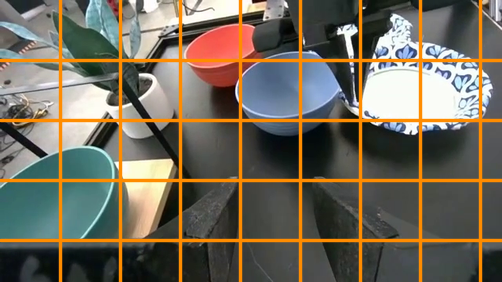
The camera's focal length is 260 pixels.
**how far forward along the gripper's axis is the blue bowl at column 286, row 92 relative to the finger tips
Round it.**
approximately 0.33 metres

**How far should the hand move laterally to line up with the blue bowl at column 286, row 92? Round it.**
right by 0.04 metres

